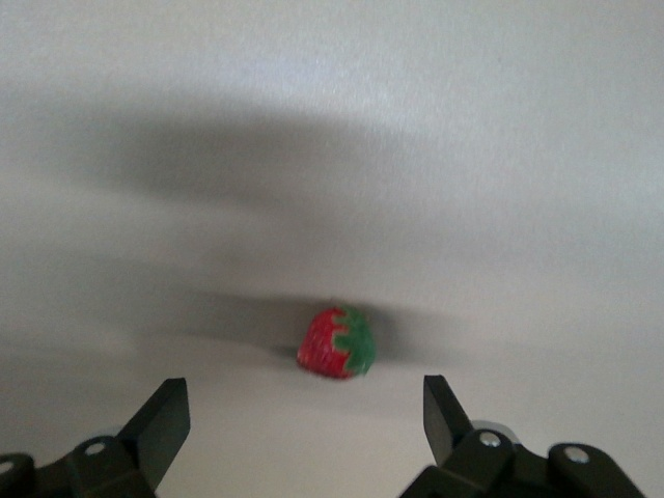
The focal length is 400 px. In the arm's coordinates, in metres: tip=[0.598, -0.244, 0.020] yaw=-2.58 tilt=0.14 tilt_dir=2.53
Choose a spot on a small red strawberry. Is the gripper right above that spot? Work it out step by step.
Small red strawberry: at (337, 348)
Going straight down, the gripper lands at: (308, 373)
Offset right in the image ≈ 0.012 m
Offset up in the image ≈ 0.022 m
Image right, in the arm's axes = (cos(yaw), sin(yaw)) = (cos(-2.58), sin(-2.58)) = (-0.846, -0.533)
Image up, in the arm's axes = (-sin(yaw), cos(yaw)) = (0.533, -0.846)
Move = offset right × image right + offset up × image up = 0.012 × (-0.846, -0.533) + 0.022 × (0.533, -0.846) = (0.002, -0.025) m
New position = tip + move = (0.598, -0.244) + (0.002, -0.025) = (0.600, -0.269) m
Distance to move = √(0.002² + (-0.025)²) = 0.025 m
Lined up (within 0.02 m)? 0.025 ≥ 0.02, so no
